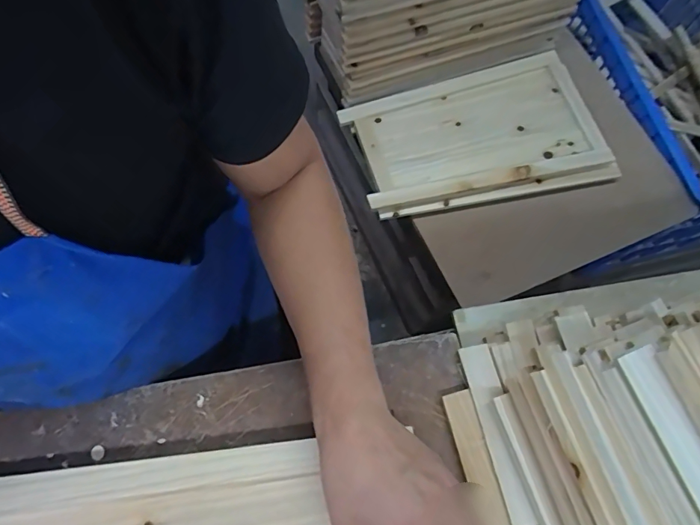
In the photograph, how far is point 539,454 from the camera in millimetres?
369

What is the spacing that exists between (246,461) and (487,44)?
2.763 ft

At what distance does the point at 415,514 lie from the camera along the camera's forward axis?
11.76 inches

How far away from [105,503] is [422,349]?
0.312 m

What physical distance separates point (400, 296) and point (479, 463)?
0.689 m

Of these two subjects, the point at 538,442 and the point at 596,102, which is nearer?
the point at 538,442

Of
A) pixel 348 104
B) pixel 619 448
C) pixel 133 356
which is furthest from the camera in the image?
pixel 348 104

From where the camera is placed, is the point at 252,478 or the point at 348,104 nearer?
the point at 252,478

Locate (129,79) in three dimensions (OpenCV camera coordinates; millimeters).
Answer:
(-94, -78, 192)

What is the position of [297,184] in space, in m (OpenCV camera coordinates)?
(-0.044, -0.063, 0.367)

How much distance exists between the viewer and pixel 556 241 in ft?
2.622

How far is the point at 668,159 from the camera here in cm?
91.3

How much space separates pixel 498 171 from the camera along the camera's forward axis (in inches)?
32.18

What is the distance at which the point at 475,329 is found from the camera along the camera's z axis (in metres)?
0.451

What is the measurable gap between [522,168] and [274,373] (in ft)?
2.042

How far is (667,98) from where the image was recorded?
1.416 meters

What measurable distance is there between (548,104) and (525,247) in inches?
11.60

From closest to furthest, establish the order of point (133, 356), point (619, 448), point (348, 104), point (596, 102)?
point (619, 448)
point (133, 356)
point (348, 104)
point (596, 102)

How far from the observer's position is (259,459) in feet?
1.226

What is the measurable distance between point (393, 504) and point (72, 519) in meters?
0.276

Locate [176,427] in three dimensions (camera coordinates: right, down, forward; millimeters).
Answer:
(-159, 150, 392)

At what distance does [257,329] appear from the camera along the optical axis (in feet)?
1.697
